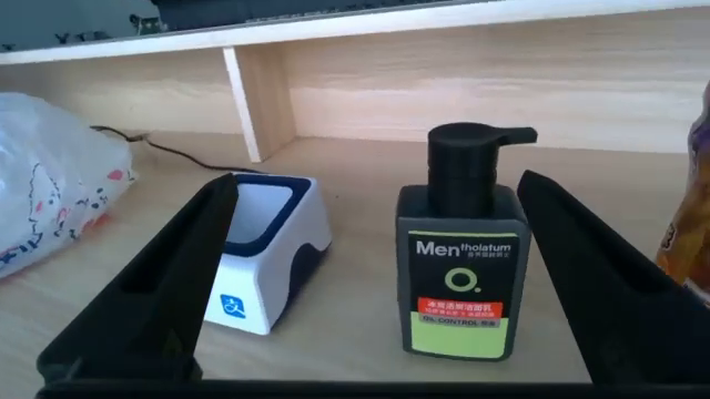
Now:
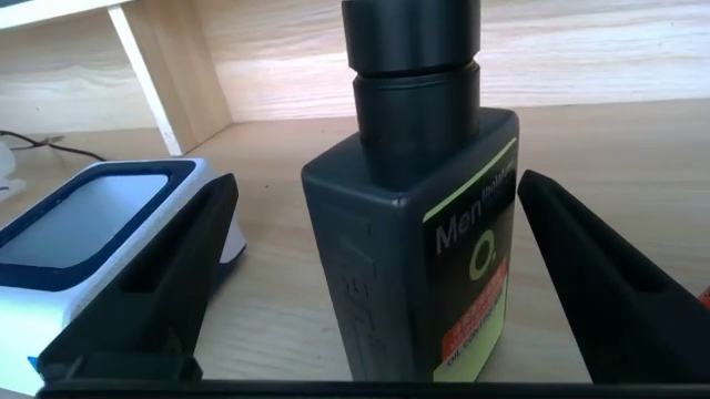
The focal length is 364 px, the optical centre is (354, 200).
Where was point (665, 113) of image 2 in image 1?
[661, 166]
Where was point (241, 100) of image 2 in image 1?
[308, 119]
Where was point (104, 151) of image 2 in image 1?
[194, 152]
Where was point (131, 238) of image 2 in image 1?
[282, 230]
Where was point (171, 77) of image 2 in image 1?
[259, 99]
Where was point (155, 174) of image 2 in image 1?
[281, 186]
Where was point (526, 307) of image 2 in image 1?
[529, 300]
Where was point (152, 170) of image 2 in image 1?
[278, 183]
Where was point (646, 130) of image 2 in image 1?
[642, 179]
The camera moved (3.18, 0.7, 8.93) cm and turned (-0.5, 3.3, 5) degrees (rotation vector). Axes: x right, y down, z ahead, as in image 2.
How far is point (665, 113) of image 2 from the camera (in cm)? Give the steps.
Same point in image 1: (661, 166)
Lens distortion: small
Without the rotation = (661, 166) rotated by (0.5, -3.3, -5) degrees = (623, 140)
Shift in x = 623 - 665 = -42 px
Pixels from centre = 623 - 354 = 269 px
Depth = (focal length * move right - pixels from centre * move ahead) / shift = (364 * 3.18 - 269 * 8.93) / (-42) = (1157.52 - 2402.17) / (-42) = -1244.65 / (-42) = 29.6 cm
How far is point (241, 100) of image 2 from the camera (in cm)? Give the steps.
Same point in image 1: (308, 119)
Lens distortion: small
Without the rotation = (308, 119) rotated by (0.5, -3.3, -5) degrees = (279, 120)
Shift in x = 279 - 241 = 38 px
Pixels from centre = 279 - 354 = -75 px
Depth = (focal length * move right - pixels from centre * move ahead) / shift = (364 * 3.18 - (-75) * 8.93) / 38 = (1157.52 - (-669.75)) / 38 = 1827.27 / 38 = 48.1 cm
